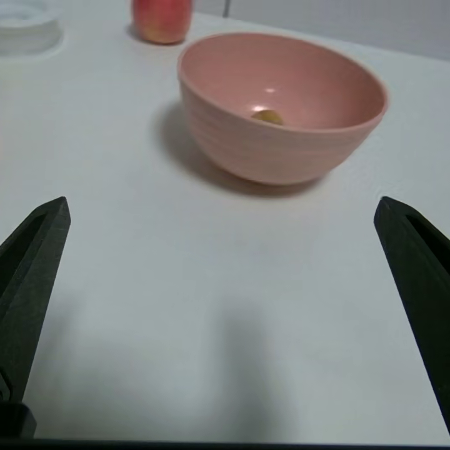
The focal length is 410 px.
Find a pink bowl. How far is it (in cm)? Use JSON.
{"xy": [247, 72], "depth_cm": 35.1}
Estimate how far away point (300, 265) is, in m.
0.263
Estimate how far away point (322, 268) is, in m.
0.264
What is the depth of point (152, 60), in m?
0.451
